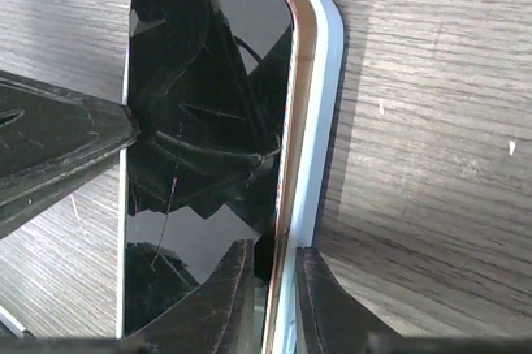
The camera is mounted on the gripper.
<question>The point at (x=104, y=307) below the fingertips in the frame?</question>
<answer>Yes.</answer>
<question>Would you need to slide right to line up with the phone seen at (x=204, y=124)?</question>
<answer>No</answer>
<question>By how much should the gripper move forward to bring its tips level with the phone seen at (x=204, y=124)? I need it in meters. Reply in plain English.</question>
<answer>Measured along the approach axis, the fingertips are short of the phone seen at (x=204, y=124) by 0.03 m.</answer>
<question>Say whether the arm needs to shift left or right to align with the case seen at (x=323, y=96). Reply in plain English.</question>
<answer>Compared with the jaws, the case seen at (x=323, y=96) is off to the right.</answer>
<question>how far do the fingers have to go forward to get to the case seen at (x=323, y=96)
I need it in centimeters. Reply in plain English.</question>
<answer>Only counting the approach direction, the case seen at (x=323, y=96) is forward of the fingertip plane by 2 cm.</answer>
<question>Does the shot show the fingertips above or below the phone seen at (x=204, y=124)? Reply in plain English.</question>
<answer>The fingertips appear below the phone seen at (x=204, y=124) in the shot.</answer>
